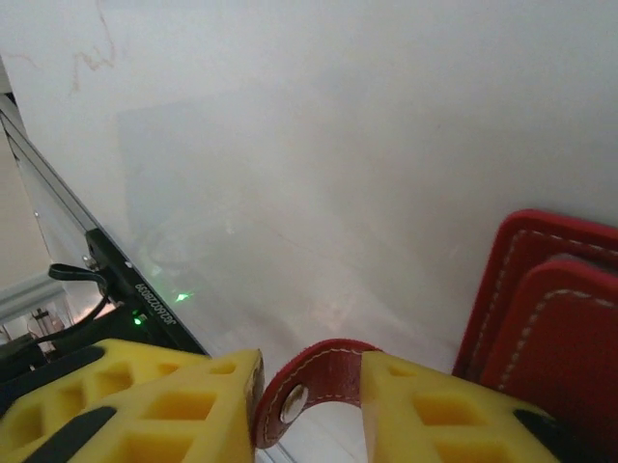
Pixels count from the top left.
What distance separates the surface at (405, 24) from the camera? 78 mm
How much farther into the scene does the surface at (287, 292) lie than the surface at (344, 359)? 51 mm
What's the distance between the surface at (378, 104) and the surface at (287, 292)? 85 mm
